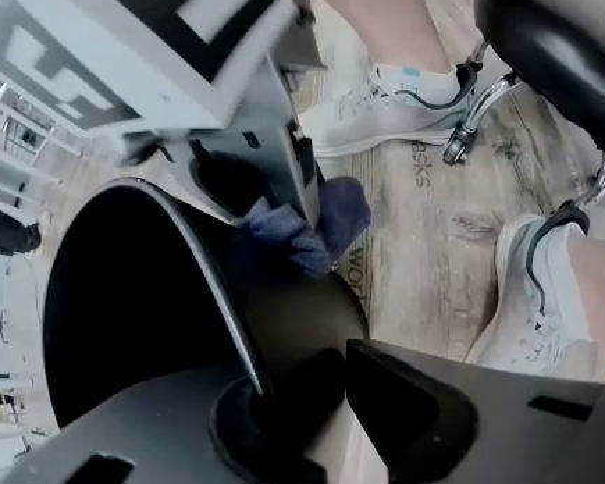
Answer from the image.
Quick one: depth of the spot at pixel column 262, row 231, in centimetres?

Around 12.9 centimetres.

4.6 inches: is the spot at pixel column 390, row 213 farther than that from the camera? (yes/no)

Yes.

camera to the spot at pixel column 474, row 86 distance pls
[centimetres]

Around 18.2 centimetres.

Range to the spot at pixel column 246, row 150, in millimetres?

Around 101 millimetres.

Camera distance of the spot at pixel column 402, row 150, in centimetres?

Around 30.4 centimetres.

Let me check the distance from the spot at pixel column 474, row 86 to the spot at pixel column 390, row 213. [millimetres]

Around 221 millimetres.

